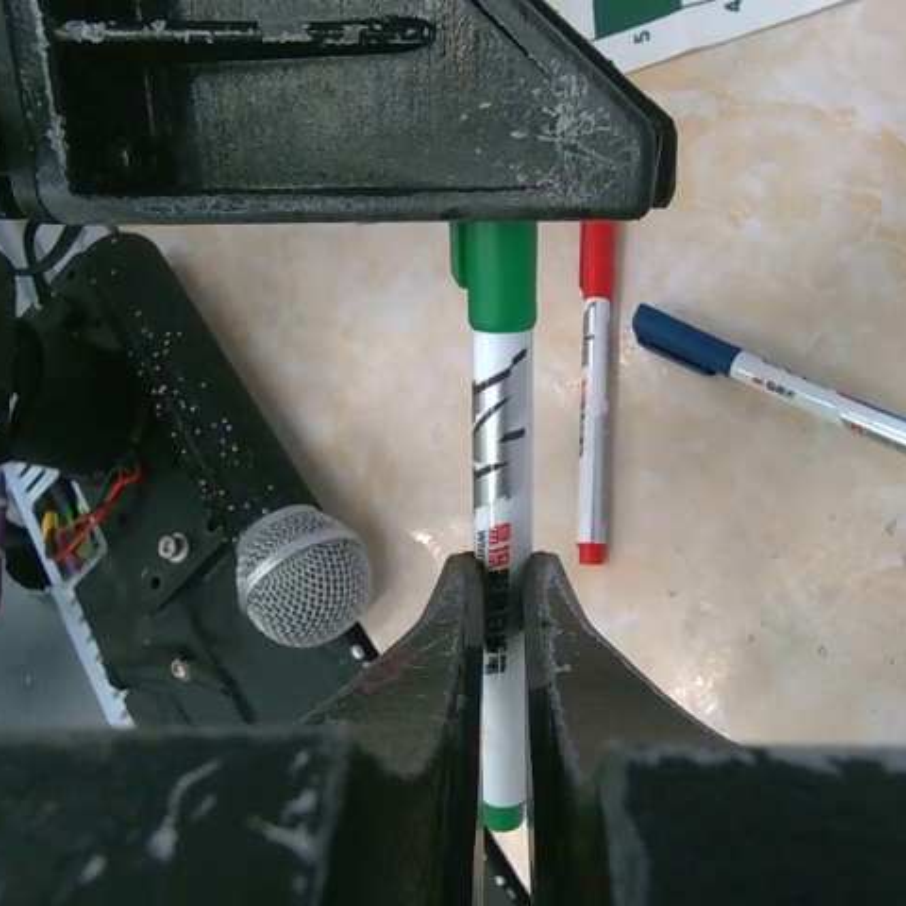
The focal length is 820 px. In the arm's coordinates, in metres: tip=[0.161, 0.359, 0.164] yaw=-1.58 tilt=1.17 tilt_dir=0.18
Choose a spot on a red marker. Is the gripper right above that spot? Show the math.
Red marker: pixel (591, 259)
Spot straight below the gripper: (688, 620)
Offset right in the picture ≈ -0.028 m
Offset up in the picture ≈ 0.135 m
Picture right, in the arm's axes = (cos(yaw), sin(yaw)) = (cos(-1.58), sin(-1.58)) = (-0.009, -1.000)
Picture up, in the arm's axes = (-sin(yaw), cos(yaw)) = (1.000, -0.009)
Move = offset right × picture right + offset up × picture up = -0.028 × (-0.009, -1.000) + 0.135 × (1.000, -0.009) = (0.135, 0.027) m
Target = tip + move = (0.161, 0.359) + (0.135, 0.027) = (0.296, 0.386) m
Length of the move = √(0.135² + 0.027²) = 0.138 m
Lined up (within 0.02 m)? 0.138 ≥ 0.02, so no
